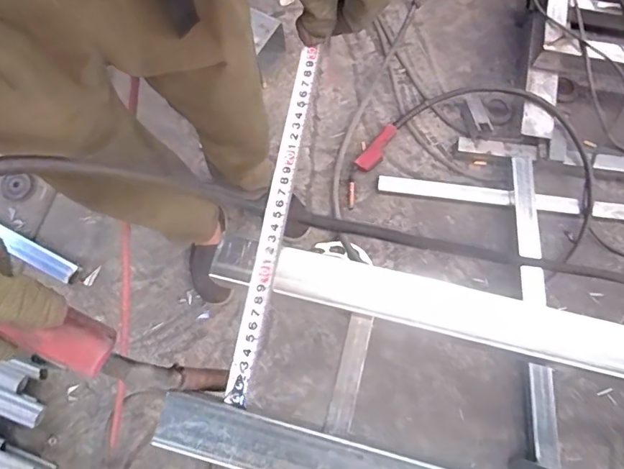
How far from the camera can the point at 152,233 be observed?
3.805 feet

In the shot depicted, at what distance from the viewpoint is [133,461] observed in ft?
3.44

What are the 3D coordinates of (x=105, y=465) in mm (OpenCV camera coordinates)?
(-435, 485, 999)

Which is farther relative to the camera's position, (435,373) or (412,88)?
(412,88)

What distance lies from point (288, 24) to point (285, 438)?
1.22 metres

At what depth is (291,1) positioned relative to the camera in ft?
4.49

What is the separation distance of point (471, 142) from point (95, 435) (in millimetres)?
1123

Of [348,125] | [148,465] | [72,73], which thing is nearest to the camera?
[72,73]

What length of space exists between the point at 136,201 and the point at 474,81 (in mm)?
936

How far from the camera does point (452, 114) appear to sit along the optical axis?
1239 millimetres

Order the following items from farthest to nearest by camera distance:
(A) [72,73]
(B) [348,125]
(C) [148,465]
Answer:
(B) [348,125] > (C) [148,465] > (A) [72,73]

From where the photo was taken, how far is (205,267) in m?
1.10

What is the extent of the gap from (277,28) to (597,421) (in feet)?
3.94

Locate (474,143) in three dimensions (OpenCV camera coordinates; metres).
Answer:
(0.404, -0.226, 1.176)

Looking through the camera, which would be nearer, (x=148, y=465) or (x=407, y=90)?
(x=148, y=465)

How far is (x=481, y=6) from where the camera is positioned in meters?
1.36

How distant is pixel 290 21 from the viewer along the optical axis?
4.370 feet

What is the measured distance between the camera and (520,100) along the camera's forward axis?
1.20m

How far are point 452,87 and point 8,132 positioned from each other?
106.7 centimetres

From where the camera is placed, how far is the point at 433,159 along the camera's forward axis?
3.992 ft

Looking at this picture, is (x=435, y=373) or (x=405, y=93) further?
(x=405, y=93)

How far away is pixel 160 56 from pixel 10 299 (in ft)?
1.19

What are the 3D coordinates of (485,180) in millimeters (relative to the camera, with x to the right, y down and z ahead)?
(428, -132, 1169)
